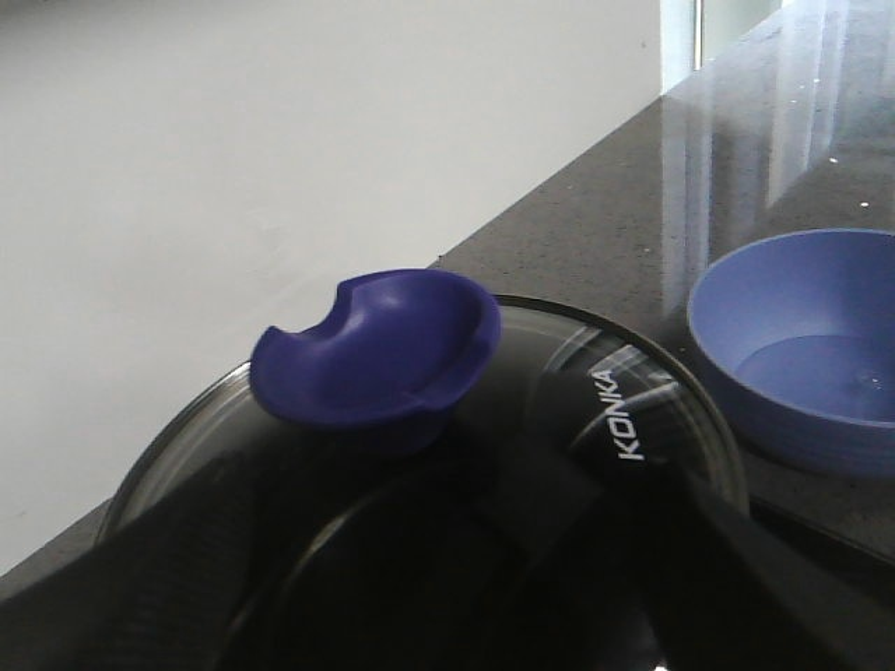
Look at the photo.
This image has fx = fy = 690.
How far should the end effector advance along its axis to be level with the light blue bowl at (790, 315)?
0.262 m
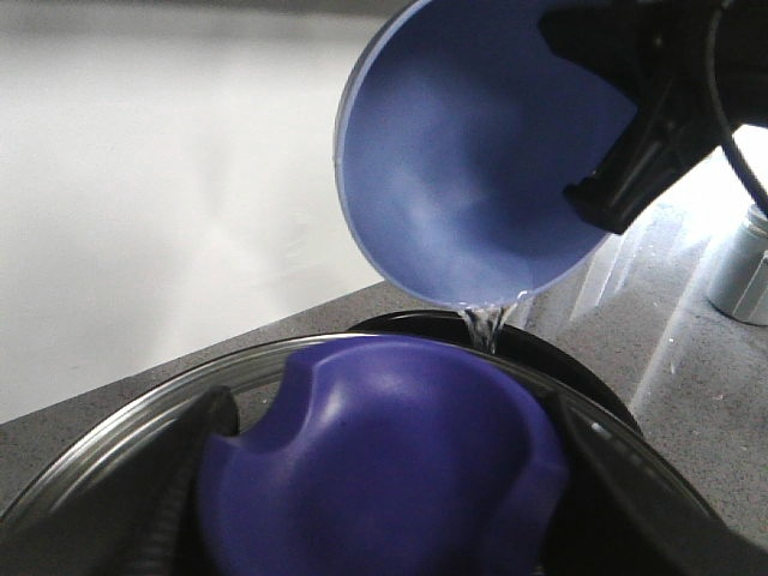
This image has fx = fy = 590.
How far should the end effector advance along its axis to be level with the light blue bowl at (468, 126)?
0.194 m
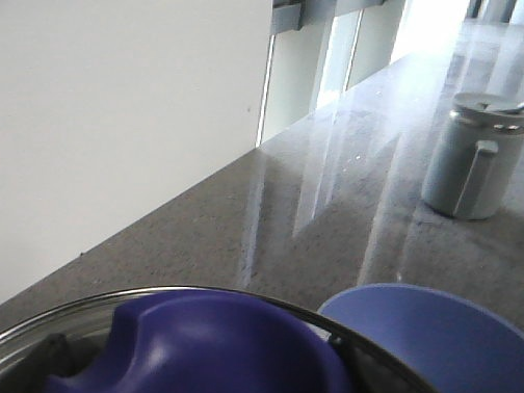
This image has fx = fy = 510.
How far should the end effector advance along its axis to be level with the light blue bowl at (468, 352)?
0.209 m
